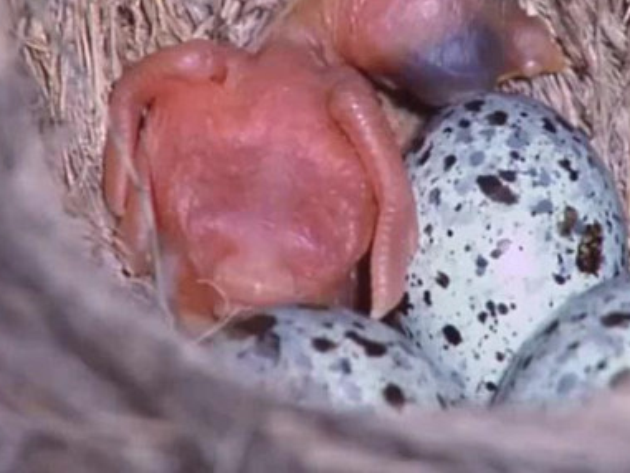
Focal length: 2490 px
longest side of the speckled egg at (503, 232) (inches) = 0.8
the speckled egg at (503, 232) real width (inches) = 0.6
depth of the speckled egg at (503, 232) (inches) = 6.4
